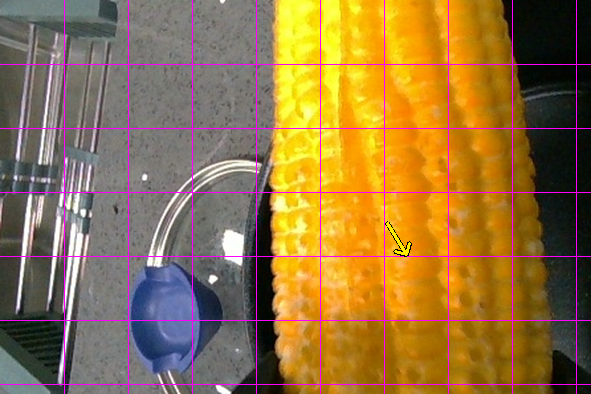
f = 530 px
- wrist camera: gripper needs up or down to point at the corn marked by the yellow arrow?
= up
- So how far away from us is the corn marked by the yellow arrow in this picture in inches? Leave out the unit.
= 3.1
